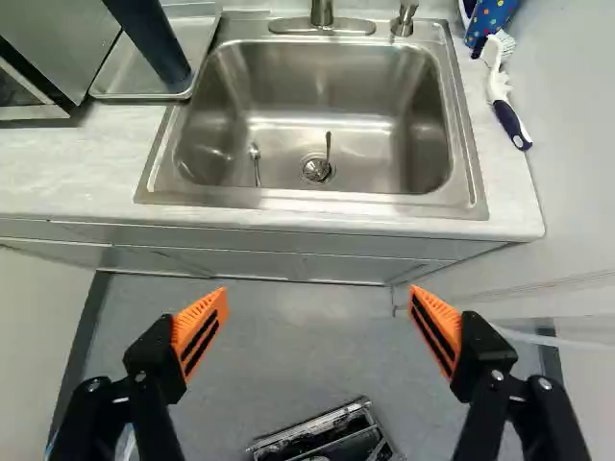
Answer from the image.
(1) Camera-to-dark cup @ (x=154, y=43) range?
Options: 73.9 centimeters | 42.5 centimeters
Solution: 42.5 centimeters
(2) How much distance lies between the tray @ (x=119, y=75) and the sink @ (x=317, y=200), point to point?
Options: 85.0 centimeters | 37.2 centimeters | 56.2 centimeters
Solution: 56.2 centimeters
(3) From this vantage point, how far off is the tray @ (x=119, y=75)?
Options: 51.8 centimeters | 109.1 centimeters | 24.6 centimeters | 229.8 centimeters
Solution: 51.8 centimeters
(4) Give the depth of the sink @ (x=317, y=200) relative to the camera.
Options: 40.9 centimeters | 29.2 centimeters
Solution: 40.9 centimeters
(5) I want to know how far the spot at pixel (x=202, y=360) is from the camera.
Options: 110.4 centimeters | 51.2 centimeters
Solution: 110.4 centimeters
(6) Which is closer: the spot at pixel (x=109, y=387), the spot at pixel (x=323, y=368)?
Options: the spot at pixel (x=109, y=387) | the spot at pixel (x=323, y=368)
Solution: the spot at pixel (x=109, y=387)
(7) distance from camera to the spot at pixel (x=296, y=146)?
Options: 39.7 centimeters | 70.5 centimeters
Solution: 70.5 centimeters
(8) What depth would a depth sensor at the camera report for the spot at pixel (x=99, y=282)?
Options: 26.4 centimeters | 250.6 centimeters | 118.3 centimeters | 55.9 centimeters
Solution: 118.3 centimeters
